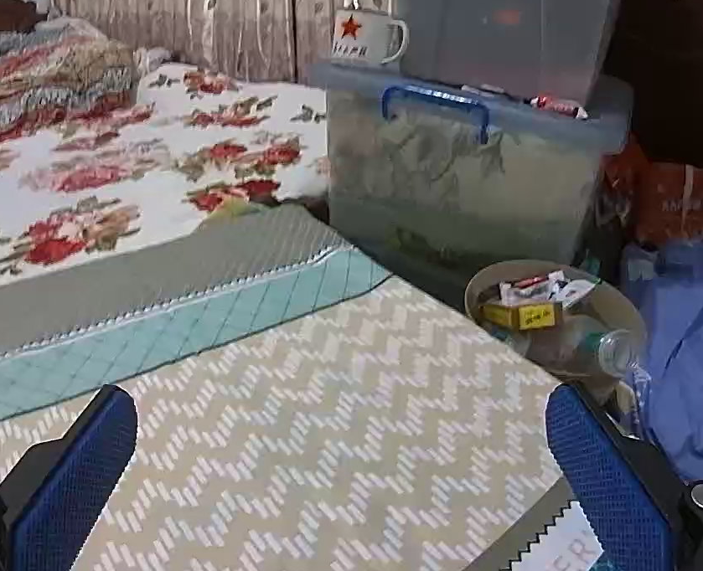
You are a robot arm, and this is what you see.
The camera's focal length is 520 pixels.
Give the depth of the red star at x=349, y=27 relative to the camera.

0.666 m

What is the distance between the camera and the spot at pixel x=161, y=154?

1.081 m

Camera distance of the spot at pixel x=591, y=470?

0.091 m

